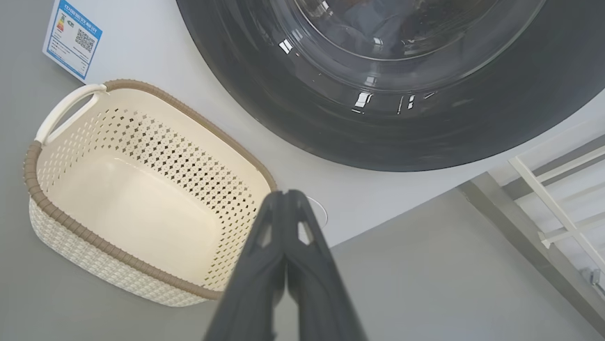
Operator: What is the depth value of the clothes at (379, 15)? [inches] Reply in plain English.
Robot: Seen from the camera, the clothes at (379, 15) lies at a depth of 15.0 inches.
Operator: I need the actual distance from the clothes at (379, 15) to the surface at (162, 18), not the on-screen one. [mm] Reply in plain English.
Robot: In the real scene, the clothes at (379, 15) and the surface at (162, 18) are separated by 262 millimetres, point to point.
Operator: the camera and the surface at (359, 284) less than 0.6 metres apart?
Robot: no
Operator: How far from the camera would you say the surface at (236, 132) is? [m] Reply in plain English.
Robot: The surface at (236, 132) has a depth from the camera of 0.496 metres.
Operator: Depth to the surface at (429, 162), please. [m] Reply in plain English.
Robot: Seen from the camera, the surface at (429, 162) lies at a depth of 0.407 metres.
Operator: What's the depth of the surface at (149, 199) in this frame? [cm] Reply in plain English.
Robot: Looking through the camera, the surface at (149, 199) is about 51.1 centimetres away.
